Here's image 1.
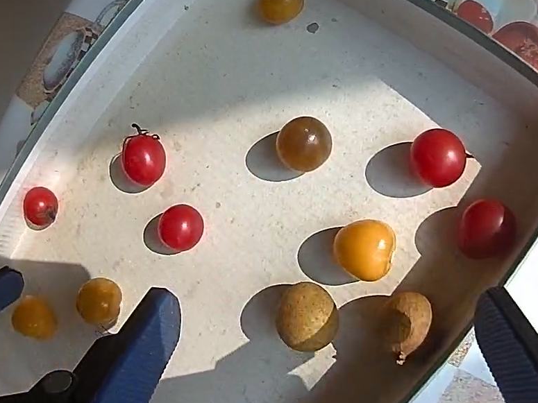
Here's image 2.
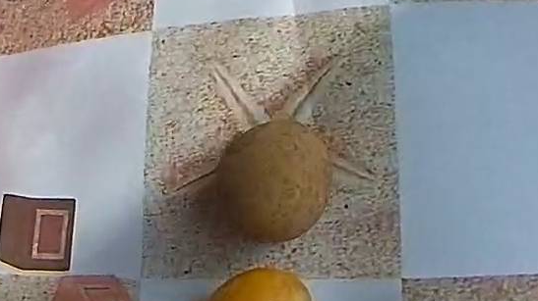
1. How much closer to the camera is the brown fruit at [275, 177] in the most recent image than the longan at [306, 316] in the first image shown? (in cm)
2.9 cm
